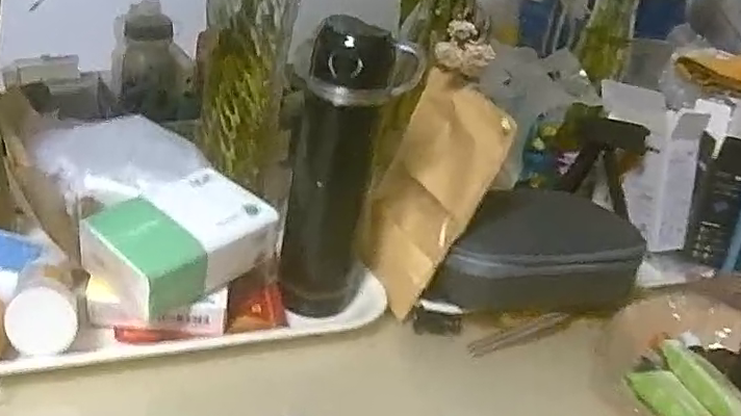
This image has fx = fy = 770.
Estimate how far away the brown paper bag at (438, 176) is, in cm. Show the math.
Physical size ≈ 19.3 cm
Opposite edges: (385, 290), (479, 91)
Size in pixels = √((479 - 385)² + (290 - 91)²) = 220 px
Depth = focal length · physical size / size in pixels = 770 · 19.3 / 220 = 67.5 cm
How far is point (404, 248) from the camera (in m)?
0.671
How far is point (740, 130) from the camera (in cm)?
75.2
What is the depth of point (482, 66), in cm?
62.2
